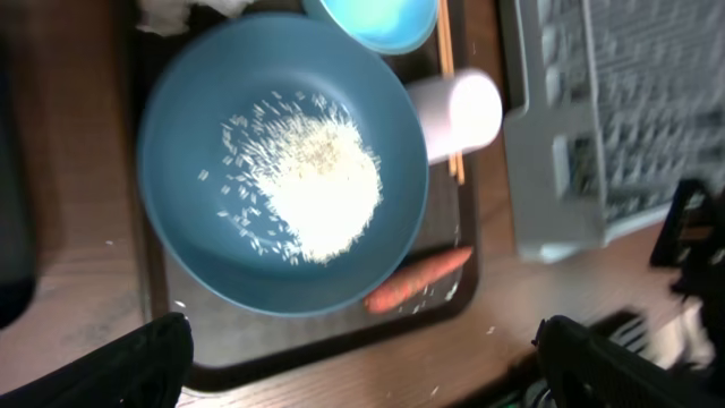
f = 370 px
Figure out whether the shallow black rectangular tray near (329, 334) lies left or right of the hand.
From what I can see, left.
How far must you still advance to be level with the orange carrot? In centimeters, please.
Around 20.1 cm to go.
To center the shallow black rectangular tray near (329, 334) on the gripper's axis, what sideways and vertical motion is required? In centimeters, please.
Move 3.0 cm to the left and 16.1 cm down.
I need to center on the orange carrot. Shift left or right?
Hmm, right.
